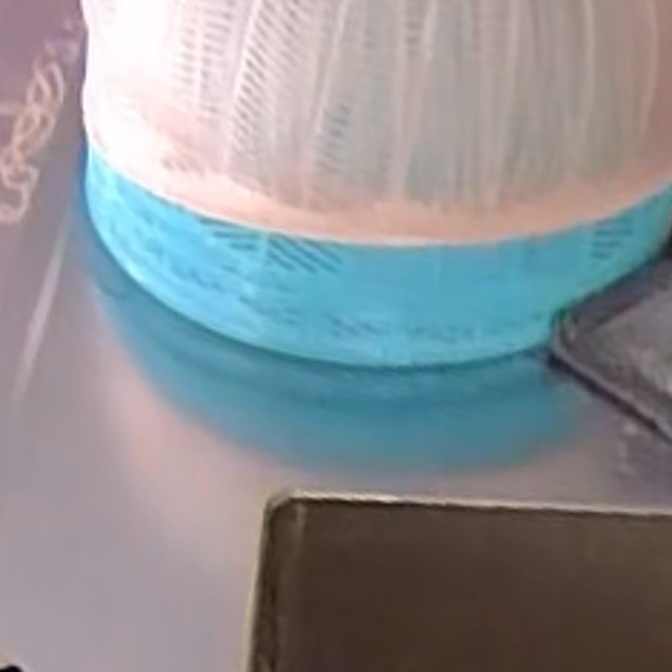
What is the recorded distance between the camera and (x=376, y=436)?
643mm

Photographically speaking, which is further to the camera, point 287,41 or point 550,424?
point 550,424

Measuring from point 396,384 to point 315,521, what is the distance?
7.8 centimetres

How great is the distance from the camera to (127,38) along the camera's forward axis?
597 millimetres

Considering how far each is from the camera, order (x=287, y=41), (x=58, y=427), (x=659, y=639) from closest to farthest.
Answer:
(x=287, y=41), (x=659, y=639), (x=58, y=427)

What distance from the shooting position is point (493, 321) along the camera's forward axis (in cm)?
61.1

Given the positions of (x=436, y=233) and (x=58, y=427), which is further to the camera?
(x=58, y=427)

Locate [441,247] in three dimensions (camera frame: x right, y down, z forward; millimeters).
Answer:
(37, -31, 580)

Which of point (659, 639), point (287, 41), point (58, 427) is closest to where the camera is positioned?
point (287, 41)

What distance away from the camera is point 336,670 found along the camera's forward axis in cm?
61.7

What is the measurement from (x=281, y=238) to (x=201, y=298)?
5.3 cm

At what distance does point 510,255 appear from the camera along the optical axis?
1.934 ft

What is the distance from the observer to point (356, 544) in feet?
1.893

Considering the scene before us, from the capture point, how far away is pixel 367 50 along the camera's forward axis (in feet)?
1.829

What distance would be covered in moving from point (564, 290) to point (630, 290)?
3.3cm

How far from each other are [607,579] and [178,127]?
0.220 meters

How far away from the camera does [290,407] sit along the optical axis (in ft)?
2.099

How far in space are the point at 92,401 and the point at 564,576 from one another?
0.263 meters

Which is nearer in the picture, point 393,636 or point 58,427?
point 393,636

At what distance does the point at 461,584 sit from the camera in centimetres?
58.8

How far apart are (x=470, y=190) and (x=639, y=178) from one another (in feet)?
0.237

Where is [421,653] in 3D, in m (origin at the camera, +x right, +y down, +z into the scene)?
(0.032, 0.115, 0.613)

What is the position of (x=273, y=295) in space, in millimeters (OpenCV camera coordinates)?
(-23, -15, 607)
